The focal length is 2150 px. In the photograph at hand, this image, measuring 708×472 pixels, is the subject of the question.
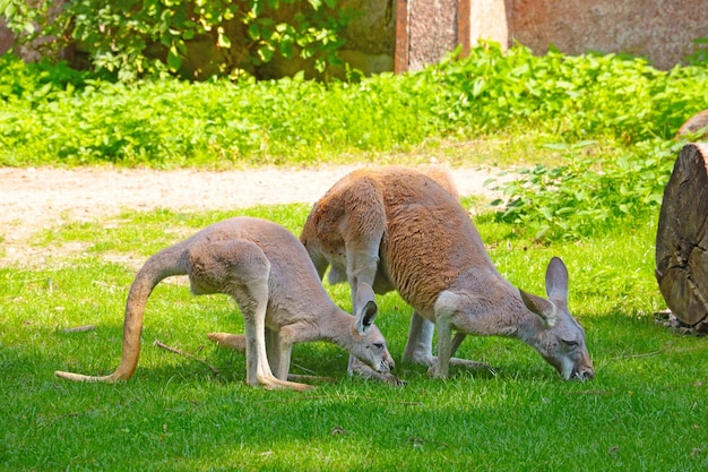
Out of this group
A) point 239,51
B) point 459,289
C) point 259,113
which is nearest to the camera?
point 459,289

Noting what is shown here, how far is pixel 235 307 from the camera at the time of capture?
14266 millimetres

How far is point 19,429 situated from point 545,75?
16.1 meters

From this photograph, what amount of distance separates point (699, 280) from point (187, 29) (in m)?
17.8

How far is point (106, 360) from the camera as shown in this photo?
11766 mm

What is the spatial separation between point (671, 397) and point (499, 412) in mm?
913

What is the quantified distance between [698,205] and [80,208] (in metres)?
8.83

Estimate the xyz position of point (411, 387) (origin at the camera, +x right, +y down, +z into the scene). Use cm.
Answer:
(28, 74, 1052)

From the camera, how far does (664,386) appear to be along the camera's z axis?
411 inches

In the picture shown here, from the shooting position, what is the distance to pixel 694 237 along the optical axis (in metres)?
12.3

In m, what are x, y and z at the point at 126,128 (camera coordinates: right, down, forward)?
(-2.54, -1.20, 23.94)

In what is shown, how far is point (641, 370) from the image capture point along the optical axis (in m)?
11.1

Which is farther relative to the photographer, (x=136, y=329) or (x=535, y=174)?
(x=535, y=174)

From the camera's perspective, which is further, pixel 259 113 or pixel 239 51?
pixel 239 51

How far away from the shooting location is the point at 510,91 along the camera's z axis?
24.6 meters

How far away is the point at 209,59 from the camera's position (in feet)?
102

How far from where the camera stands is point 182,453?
866 cm

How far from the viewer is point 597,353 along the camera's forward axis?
39.1 ft

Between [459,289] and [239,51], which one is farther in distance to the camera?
[239,51]

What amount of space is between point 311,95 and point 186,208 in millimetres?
6268

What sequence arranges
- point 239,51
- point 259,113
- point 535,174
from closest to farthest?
point 535,174 < point 259,113 < point 239,51

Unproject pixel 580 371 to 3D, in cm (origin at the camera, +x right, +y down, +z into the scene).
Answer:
(111, 67, 1056)

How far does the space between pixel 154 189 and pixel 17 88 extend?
6531mm
